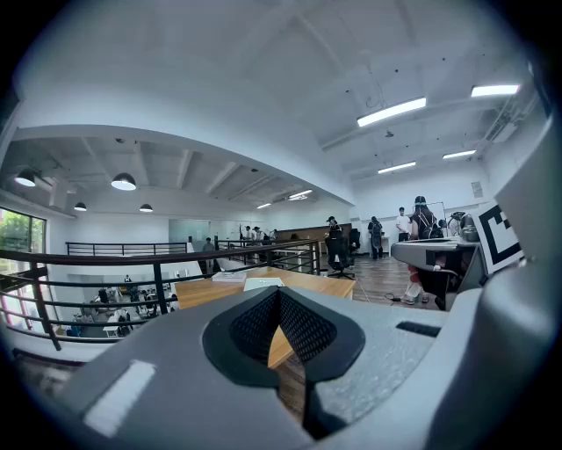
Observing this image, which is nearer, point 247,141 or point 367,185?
point 247,141

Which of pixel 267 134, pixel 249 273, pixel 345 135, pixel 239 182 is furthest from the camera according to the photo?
pixel 239 182

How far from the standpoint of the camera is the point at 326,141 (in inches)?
128.86

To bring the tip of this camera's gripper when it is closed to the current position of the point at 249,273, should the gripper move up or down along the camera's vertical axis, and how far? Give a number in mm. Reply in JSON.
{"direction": "down", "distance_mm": 469}

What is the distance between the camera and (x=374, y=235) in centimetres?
386.1

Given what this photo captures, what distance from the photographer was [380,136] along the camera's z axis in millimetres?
2744

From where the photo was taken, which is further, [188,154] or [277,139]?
[188,154]

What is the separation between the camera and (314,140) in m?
3.11

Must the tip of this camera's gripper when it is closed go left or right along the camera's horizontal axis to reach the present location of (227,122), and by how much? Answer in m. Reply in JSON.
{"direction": "left", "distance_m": 0.660}

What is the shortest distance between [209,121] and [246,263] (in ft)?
14.58

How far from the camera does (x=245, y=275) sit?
43.59 inches

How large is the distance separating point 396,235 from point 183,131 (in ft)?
21.12

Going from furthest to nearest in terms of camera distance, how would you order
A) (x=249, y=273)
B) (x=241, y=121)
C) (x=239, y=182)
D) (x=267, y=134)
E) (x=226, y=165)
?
(x=239, y=182) > (x=226, y=165) > (x=267, y=134) > (x=241, y=121) > (x=249, y=273)

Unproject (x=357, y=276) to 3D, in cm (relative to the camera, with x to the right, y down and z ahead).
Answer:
(191.7, 131.3, 281.4)

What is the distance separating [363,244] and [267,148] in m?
5.22

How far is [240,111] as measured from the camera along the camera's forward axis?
1.55 m

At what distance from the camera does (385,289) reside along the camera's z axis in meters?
1.88

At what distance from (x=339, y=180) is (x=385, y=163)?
6.826 feet

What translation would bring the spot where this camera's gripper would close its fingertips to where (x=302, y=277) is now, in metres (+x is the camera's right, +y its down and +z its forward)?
(0.196, 0.420, 0.974)

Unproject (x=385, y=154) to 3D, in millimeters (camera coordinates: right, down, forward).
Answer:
(3551, -2283, 3445)

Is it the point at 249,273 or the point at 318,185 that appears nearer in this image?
the point at 249,273

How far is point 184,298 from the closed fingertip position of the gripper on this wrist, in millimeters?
908

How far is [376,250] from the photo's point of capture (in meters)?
3.97

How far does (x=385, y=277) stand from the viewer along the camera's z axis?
94.70 inches

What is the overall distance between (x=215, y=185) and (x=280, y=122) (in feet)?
14.23

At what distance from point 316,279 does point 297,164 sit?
2.06m

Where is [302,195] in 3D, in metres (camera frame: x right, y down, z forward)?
(1.131, -1.286, 6.207)
